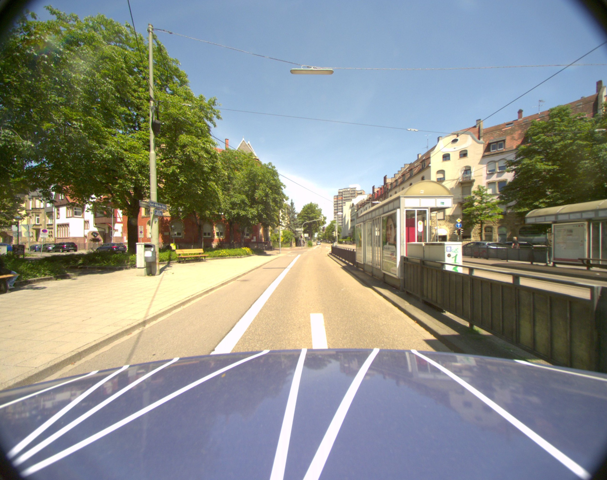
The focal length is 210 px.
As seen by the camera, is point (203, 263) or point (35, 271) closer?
point (35, 271)

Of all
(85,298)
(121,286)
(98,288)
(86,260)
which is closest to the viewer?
(85,298)

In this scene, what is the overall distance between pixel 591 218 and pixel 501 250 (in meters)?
5.67

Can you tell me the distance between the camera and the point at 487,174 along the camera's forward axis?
113 feet

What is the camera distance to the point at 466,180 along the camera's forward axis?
35.4 m

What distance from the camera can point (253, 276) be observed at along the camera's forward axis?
1027cm

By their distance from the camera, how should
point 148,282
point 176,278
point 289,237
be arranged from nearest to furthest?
point 148,282
point 176,278
point 289,237

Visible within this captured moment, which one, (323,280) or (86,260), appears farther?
(86,260)

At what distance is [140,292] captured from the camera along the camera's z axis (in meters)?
6.58

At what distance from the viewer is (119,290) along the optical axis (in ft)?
22.0

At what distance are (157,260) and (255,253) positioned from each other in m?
14.1

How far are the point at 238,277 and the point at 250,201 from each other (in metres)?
16.9

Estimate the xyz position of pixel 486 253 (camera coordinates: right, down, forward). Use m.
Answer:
(12.53, 0.80, 14.68)

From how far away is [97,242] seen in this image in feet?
138

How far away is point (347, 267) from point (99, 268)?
1284cm

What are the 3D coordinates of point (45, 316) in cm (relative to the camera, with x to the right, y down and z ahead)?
(-543, 154, 447)

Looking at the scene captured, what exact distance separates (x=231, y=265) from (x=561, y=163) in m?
28.7

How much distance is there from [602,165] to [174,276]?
2877 cm

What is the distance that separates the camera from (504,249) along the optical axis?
13.2 meters

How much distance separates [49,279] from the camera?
722 cm

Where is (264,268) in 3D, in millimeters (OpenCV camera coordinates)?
(-2528, 1639, 13373)

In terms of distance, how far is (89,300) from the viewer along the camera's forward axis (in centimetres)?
562
